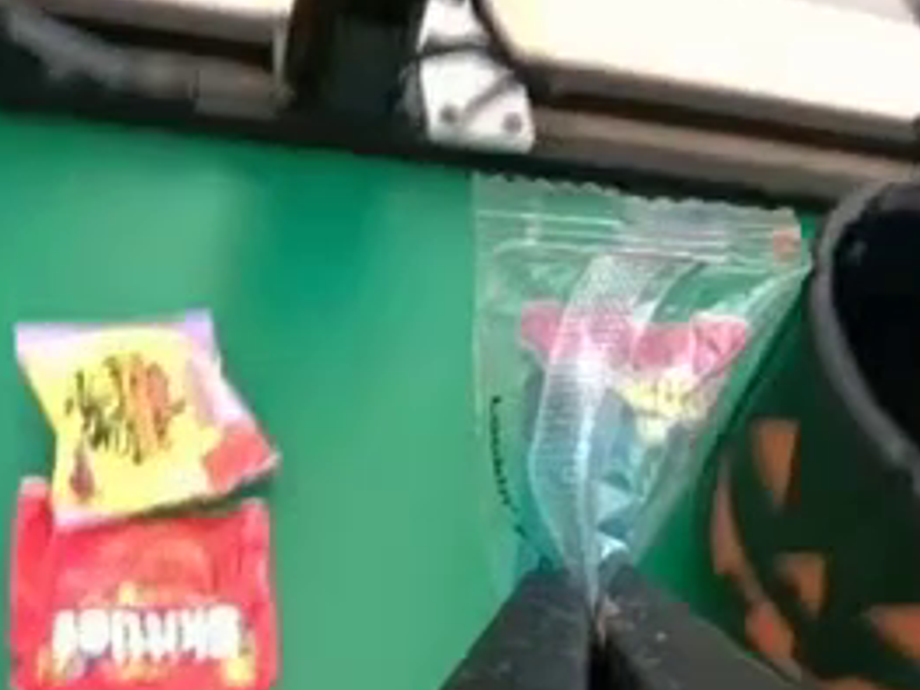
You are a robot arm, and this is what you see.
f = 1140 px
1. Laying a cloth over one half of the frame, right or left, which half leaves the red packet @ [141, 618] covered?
left
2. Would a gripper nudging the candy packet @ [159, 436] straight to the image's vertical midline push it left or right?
right
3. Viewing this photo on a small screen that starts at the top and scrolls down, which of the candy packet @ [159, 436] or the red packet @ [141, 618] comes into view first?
the candy packet
